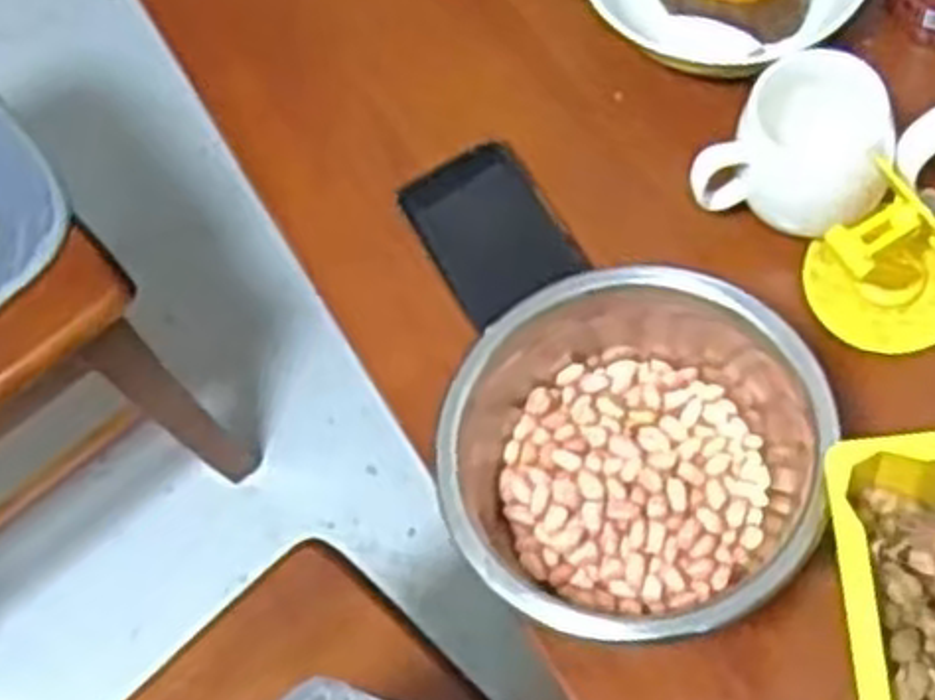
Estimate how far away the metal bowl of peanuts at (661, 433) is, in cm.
67.0
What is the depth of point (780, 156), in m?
0.699
